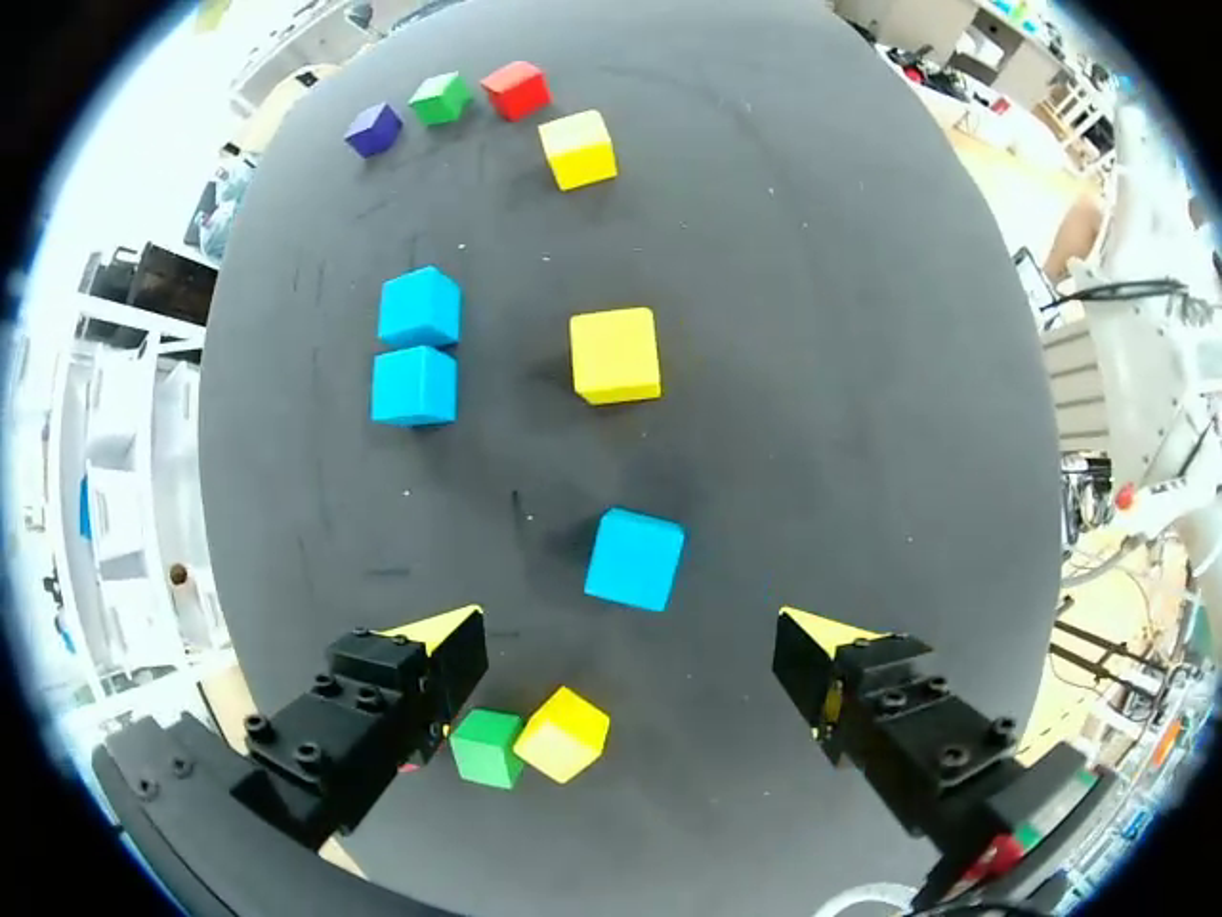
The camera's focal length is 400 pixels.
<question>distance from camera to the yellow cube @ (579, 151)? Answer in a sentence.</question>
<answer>The yellow cube @ (579, 151) lies at roughly 5.7 in from the camera.</answer>
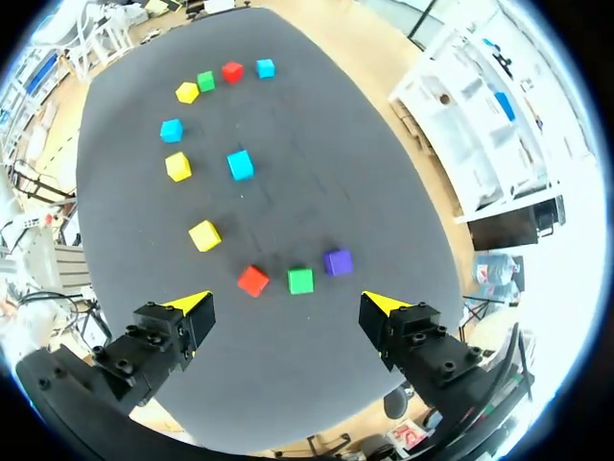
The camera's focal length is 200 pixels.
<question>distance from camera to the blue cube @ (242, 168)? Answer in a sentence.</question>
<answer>The blue cube @ (242, 168) lies at roughly 10.8 in from the camera.</answer>
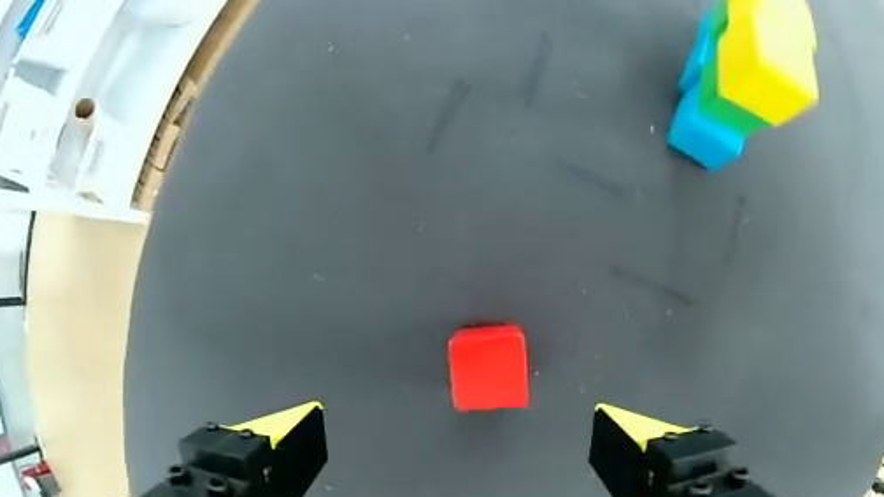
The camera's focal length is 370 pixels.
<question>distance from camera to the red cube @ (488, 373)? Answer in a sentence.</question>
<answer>The red cube @ (488, 373) lies at roughly 5.6 in from the camera.</answer>
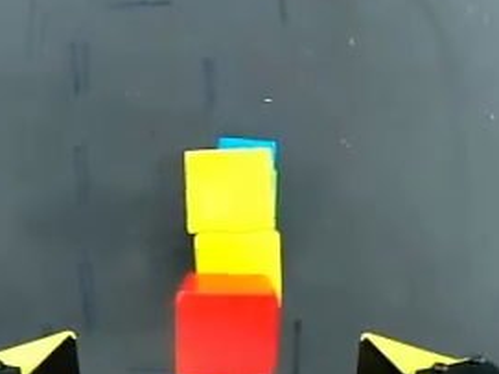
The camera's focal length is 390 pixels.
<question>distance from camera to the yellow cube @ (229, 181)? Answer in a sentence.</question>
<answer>The yellow cube @ (229, 181) lies at roughly 5.4 in from the camera.</answer>
